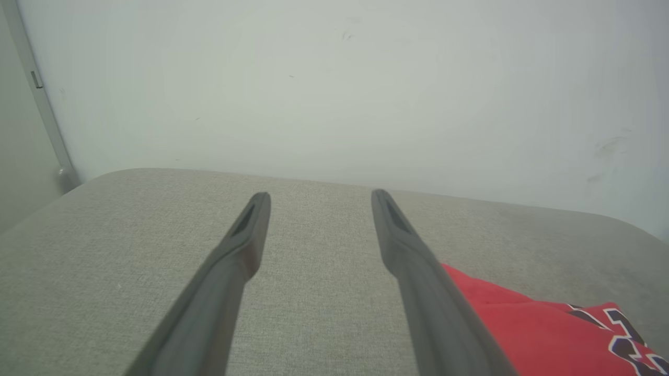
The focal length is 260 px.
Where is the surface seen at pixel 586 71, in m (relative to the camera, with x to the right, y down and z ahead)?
(0.582, -0.245, 0.559)

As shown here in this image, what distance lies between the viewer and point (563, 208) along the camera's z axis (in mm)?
730

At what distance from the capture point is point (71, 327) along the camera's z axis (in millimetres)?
196

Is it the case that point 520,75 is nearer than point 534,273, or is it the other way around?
point 534,273

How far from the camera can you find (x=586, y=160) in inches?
26.03

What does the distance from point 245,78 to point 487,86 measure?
1.767 ft

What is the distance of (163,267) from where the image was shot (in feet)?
0.852

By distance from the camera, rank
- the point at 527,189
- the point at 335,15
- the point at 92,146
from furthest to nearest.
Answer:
the point at 527,189, the point at 92,146, the point at 335,15

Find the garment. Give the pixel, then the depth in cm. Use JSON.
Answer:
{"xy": [527, 334], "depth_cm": 21.5}

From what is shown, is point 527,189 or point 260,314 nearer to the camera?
point 260,314

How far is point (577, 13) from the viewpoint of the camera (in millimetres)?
508

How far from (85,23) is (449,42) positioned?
0.752 meters

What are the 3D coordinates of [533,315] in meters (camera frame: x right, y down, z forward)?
(0.182, 0.124, 0.223)

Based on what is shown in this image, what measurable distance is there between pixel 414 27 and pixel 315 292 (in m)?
0.527

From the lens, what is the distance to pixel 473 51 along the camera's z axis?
538 mm

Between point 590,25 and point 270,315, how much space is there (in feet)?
2.666

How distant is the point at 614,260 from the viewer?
0.368 metres

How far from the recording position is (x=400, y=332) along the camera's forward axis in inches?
9.09
